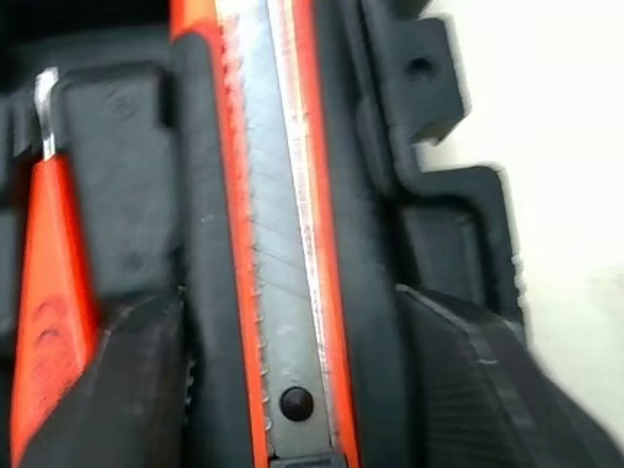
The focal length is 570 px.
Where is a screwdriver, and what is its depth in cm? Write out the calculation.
Pixel: (58, 323)
Opposite edges: (23, 268), (88, 273)
Apparent size = √((88 - 23)² + (273 - 268)²) = 65 px
Physical size ≈ 1.1 cm
Distance from the camera = focal length · physical size / apparent size = 570 · 1.1 / 65 = 9.6 cm
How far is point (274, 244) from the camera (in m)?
0.093
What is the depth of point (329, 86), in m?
0.096
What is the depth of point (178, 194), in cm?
8.9
